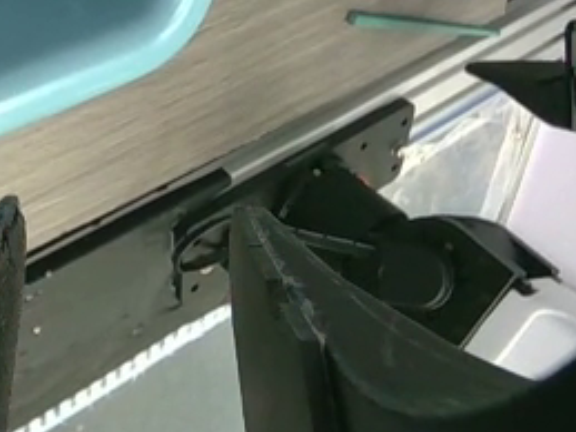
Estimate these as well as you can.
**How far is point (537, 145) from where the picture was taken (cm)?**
81.2 cm or so.

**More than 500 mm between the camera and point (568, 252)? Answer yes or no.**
Yes.

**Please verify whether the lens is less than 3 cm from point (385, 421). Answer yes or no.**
No.

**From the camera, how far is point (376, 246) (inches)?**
Its depth is about 19.5 in.

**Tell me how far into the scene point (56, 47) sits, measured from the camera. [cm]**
It's about 24.0 cm away.

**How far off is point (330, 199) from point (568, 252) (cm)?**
~38.6 cm

